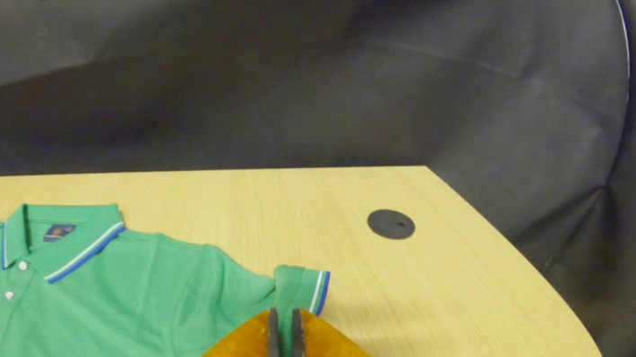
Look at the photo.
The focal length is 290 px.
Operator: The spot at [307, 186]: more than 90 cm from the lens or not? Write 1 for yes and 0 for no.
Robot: 0
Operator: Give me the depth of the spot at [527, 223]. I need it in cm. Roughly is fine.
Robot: Around 42 cm.
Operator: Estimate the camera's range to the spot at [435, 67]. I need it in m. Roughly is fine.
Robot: I'd say 0.36 m.
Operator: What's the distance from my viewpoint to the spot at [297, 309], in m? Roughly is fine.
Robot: It's 0.14 m away.
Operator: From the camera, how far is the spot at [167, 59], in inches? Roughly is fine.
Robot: Maybe 12 in.
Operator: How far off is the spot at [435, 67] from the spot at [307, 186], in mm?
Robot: Around 266 mm, point to point.
